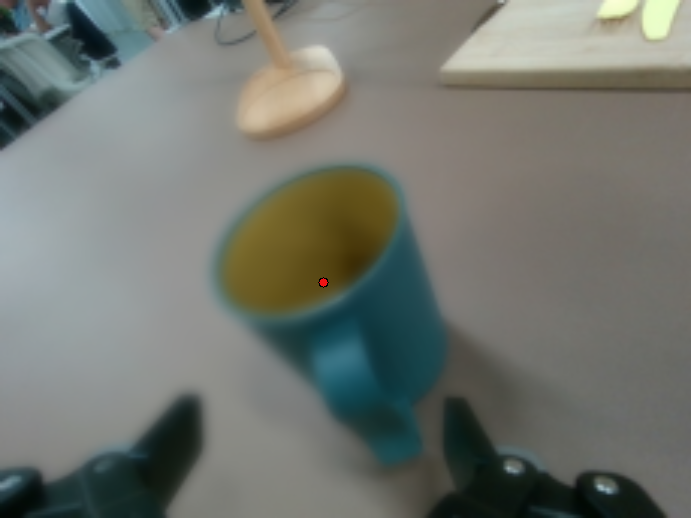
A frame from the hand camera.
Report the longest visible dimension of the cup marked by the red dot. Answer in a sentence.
It measures roughly 0.119 m.

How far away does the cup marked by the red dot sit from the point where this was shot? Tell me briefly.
0.227 m or so.

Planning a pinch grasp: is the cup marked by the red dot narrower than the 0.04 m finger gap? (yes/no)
no

